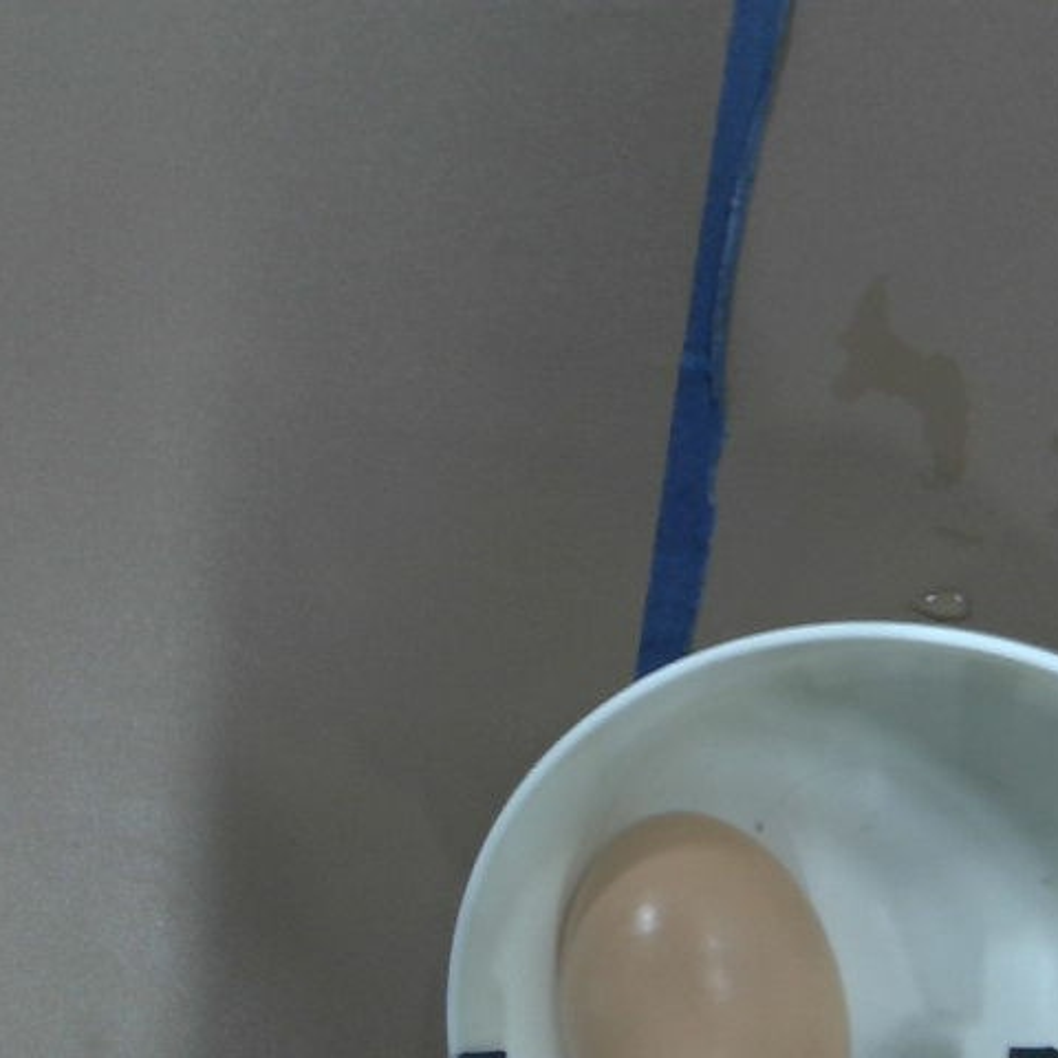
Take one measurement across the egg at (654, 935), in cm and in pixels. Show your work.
Physical size ≈ 4.3 cm
Edge pixels: (560, 935), (825, 935)
Apparent size = 825 − 560 = 265 px
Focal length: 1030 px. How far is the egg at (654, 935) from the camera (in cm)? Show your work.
Distance = focal length × physical size / apparent size = 1030 × 4.3 / 265 = 16.7 cm
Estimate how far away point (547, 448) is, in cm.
18.4
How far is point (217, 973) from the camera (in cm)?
21.9
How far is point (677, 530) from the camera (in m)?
0.178
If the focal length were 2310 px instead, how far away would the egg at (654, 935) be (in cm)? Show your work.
Distance = focal length × physical size / apparent size = 2310 × 4.3 / 265 = 37.5 cm
